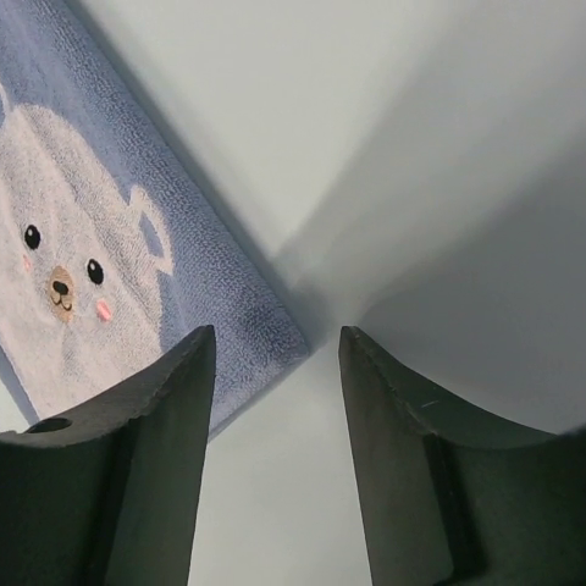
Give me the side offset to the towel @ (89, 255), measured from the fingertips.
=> Approximately 3.5 inches to the left.
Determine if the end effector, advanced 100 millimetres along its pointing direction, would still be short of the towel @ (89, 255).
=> nope
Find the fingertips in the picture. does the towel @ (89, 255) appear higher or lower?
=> In the picture, the towel @ (89, 255) appears higher than the fingertips.
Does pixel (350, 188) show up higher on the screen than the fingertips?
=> Yep.
